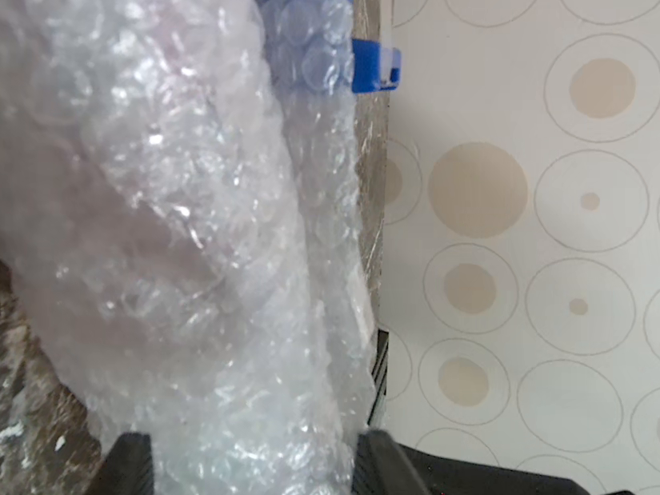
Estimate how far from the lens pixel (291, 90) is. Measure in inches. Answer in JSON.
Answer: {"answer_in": 4.7}
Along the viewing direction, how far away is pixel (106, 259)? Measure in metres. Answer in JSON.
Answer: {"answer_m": 0.092}
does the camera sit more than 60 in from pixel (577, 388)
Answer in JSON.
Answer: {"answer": false}
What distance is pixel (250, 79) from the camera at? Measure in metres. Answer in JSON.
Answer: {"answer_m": 0.093}
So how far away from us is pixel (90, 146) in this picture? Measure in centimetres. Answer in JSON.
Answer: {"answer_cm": 7.8}
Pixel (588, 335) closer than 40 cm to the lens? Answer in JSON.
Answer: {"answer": false}
